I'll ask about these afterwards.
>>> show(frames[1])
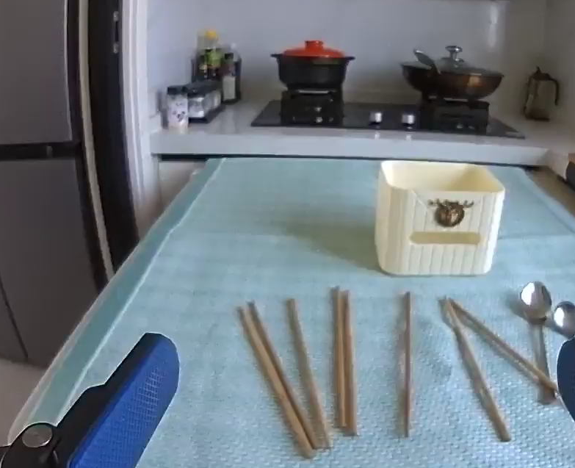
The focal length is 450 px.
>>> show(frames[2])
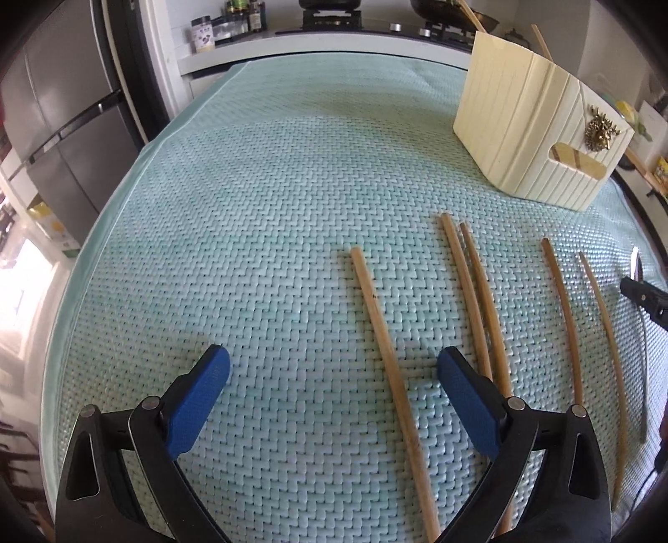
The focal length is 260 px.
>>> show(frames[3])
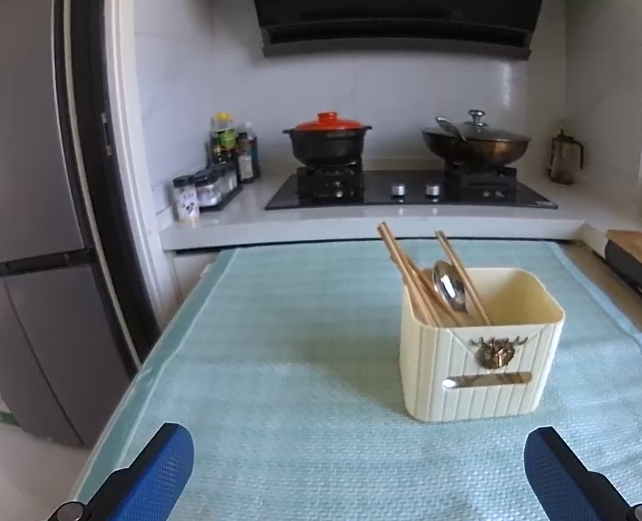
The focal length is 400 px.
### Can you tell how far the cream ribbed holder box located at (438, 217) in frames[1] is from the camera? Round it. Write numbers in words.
fifty-six centimetres

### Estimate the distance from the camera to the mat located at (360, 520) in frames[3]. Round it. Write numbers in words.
twenty-nine centimetres

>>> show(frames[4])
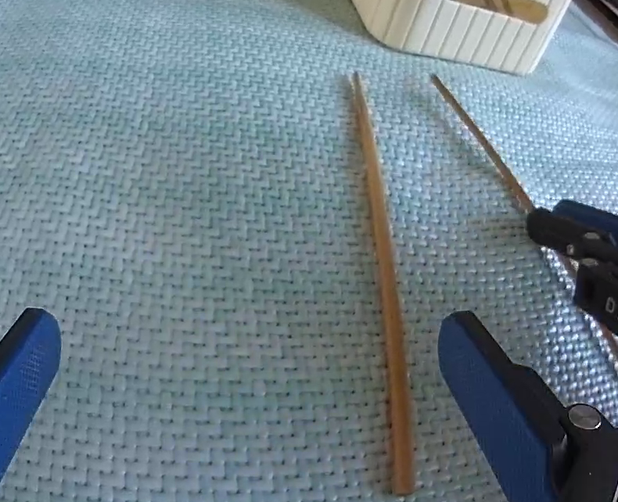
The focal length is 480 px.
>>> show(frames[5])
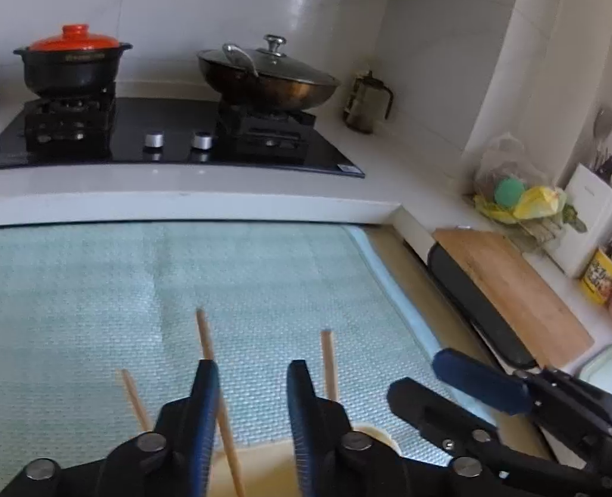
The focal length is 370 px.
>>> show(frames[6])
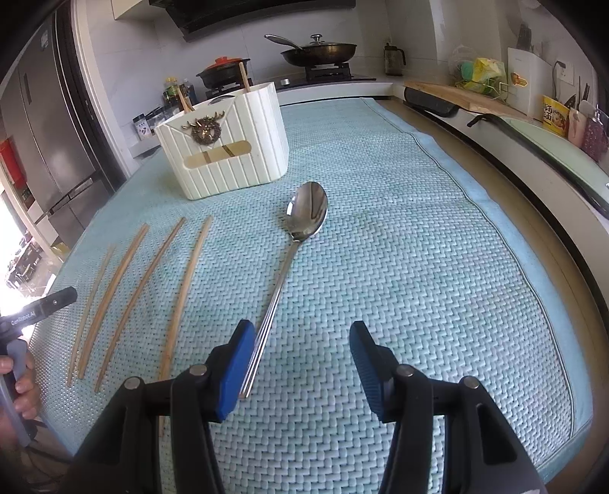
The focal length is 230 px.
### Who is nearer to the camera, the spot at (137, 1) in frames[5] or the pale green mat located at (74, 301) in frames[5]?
the pale green mat located at (74, 301) in frames[5]

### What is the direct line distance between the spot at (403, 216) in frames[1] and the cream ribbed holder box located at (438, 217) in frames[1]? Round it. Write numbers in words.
five centimetres

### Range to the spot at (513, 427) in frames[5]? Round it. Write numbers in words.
forty-one centimetres

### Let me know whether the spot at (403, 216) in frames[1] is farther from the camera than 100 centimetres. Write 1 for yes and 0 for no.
0

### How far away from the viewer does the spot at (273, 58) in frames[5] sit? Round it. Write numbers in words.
seventy-one centimetres

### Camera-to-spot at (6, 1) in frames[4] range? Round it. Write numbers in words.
twenty-six centimetres

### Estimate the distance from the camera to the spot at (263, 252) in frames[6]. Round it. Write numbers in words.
twenty-one centimetres

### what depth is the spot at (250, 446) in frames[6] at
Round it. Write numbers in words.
ten centimetres

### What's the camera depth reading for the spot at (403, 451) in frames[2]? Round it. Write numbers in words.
nine centimetres

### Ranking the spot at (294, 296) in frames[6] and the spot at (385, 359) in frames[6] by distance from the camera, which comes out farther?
the spot at (294, 296) in frames[6]

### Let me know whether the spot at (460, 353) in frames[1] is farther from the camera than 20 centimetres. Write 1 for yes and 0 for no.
1

